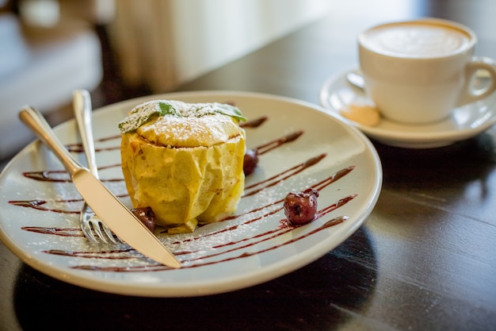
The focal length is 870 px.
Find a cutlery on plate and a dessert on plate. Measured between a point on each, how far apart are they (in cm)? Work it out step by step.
Cutlery on plate: pixel (101, 195), depth: about 60.5 cm
Dessert on plate: pixel (184, 160), depth: about 59.9 cm
Offset in the image plane: about 6.3 cm
Depth offset = 60.5 - 59.9 = 0.6 cm
Total distance = sqrt(offset in the image plane^2 + depth offset^2) = sqrt(6.3^2 + 0.6^2) = 6.3 cm
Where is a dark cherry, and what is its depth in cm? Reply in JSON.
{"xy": [301, 206], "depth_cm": 57.6}
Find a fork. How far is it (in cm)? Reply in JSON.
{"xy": [89, 150], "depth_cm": 68.2}
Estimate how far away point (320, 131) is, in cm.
69.7
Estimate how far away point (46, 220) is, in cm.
60.1
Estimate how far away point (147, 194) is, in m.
0.614
